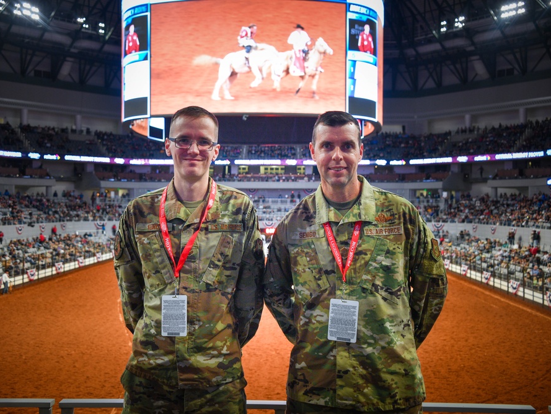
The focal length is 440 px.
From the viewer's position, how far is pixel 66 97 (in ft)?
177

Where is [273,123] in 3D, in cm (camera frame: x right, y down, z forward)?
(-15, -491, 2553)

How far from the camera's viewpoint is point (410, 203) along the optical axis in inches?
146

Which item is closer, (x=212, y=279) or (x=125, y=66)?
(x=212, y=279)

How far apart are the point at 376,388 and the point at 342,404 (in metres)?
0.28

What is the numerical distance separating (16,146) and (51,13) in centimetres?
1446

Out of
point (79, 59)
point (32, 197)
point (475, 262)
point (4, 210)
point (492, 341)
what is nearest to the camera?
point (492, 341)

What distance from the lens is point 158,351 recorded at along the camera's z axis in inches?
130

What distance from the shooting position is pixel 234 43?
21.0 m

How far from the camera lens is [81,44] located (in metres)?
49.7

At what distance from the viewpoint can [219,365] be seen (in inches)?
131

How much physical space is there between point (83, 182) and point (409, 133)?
4287cm

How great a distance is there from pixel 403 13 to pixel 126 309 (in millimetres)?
52686

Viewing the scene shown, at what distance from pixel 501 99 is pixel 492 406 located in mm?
54859

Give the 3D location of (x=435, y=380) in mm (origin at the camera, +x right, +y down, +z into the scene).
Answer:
(3778, 4104, 10372)

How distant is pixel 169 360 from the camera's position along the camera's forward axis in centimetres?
330

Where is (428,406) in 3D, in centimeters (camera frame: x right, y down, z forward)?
(135, 175, 386)

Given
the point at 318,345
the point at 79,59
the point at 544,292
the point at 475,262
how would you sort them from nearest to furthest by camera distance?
1. the point at 318,345
2. the point at 544,292
3. the point at 475,262
4. the point at 79,59

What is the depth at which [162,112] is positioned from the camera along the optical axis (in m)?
20.4

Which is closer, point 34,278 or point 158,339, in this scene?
point 158,339

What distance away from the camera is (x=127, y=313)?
3790mm

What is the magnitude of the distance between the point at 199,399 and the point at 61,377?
8.79 metres

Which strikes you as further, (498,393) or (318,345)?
(498,393)
